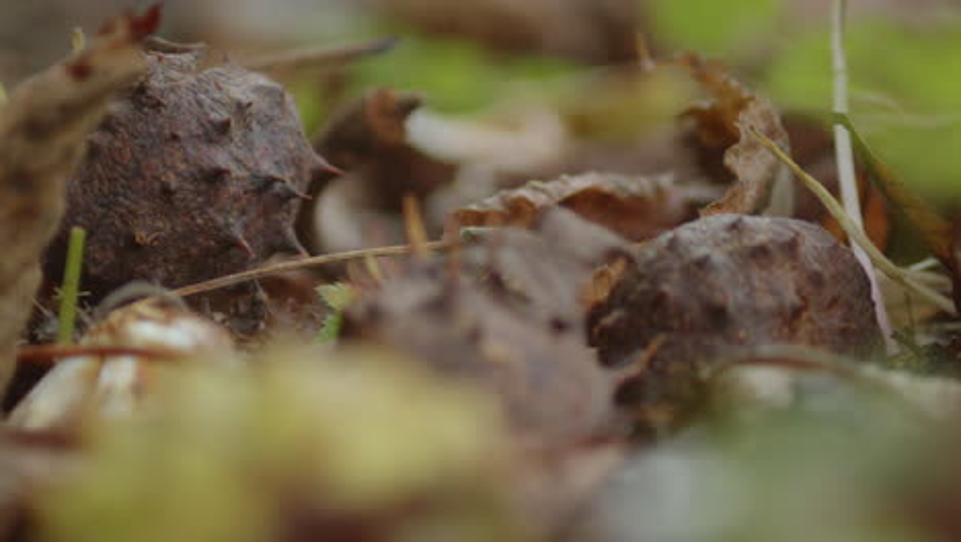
Q1. Planning a pinch grasp on the green grass blade at (70,286): how wide is it? Answer in a sentence.
A1. The width of the green grass blade at (70,286) is 0.3 cm.

Q2. The spiky chestnut shell at (727,304) — how long is it? Answer in a sentence.
A2. Measured end to end, the spiky chestnut shell at (727,304) is approximately 4.4 cm.

Q3. Of the spiky chestnut shell at (727,304) and the small stick at (309,263), which is a longer way from the camera? Answer in a sentence.
A3. Seen from the camera, of the spiky chestnut shell at (727,304) and the small stick at (309,263) the further one is the small stick.

Q4. In this picture, how far from the camera is the green grass blade at (70,286)? Answer in a sentence.
A4. Relative to the camera, the green grass blade at (70,286) sits at a depth of 28.0 cm.

